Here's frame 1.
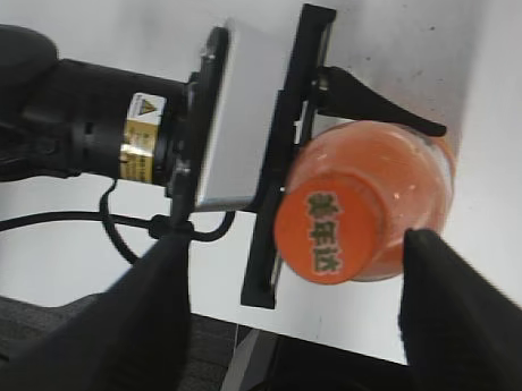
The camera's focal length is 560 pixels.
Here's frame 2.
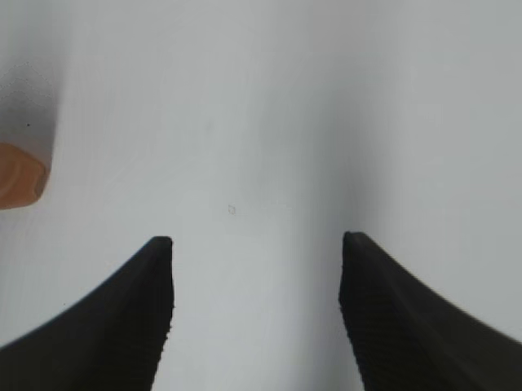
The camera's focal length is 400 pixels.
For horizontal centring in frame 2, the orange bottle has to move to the right.
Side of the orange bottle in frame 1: right.
